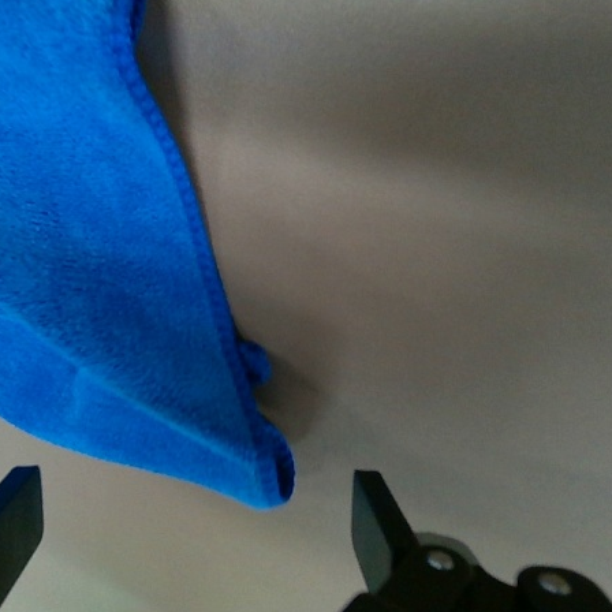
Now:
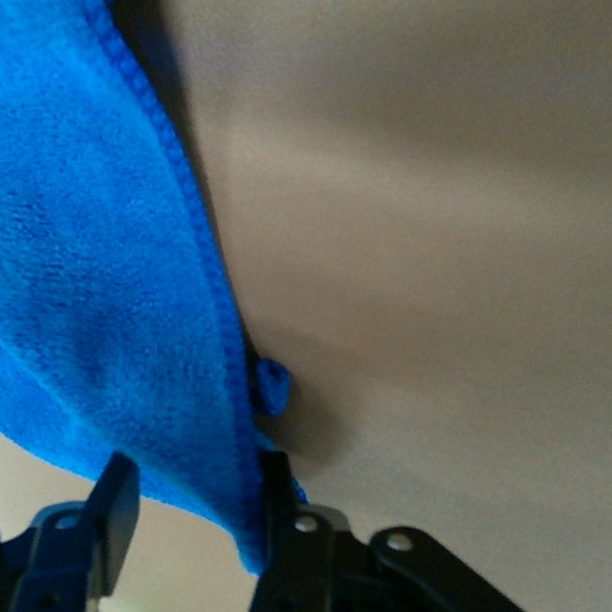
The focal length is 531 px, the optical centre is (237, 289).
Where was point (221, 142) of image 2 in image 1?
[219, 159]
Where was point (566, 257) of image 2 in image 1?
[480, 245]
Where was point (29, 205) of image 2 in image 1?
[45, 212]
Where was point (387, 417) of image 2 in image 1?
[351, 379]
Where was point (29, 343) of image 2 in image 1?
[52, 323]
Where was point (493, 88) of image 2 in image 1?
[425, 123]
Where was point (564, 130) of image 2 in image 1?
[475, 154]
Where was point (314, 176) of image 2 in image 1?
[294, 186]
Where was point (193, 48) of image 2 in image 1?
[198, 86]
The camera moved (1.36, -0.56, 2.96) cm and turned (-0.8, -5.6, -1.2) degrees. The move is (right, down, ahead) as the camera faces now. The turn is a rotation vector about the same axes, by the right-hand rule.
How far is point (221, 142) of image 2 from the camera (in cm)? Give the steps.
In image 1: (219, 159)
Lens distortion: small
Corrected for the turn = (219, 159) rotated by (0.8, 5.6, 1.2) degrees = (274, 151)
Disparity in x = 274 − 221 = 53 px
Pixels from centre = 274 − 237 = 37 px
Depth = (focal length × move right − pixels from centre × move ahead) / disparity = (531 × 1.36 − 37 × 2.96) / 53 = (722.16 − 109.52) / 53 = 612.64 / 53 = 11.6 cm
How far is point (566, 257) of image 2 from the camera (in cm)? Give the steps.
In image 1: (480, 245)
Lens distortion: small
Corrected for the turn = (480, 245) rotated by (0.8, 5.6, 1.2) degrees = (547, 241)
Disparity in x = 547 − 566 = -19 px
Pixels from centre = 547 − 237 = 310 px
Depth = (focal length × move right − pixels from centre × move ahead) / disparity = (531 × 1.36 − 310 × 2.96) / (-19) = (722.16 − 917.6) / (-19) = -195.44 / (-19) = 10.3 cm
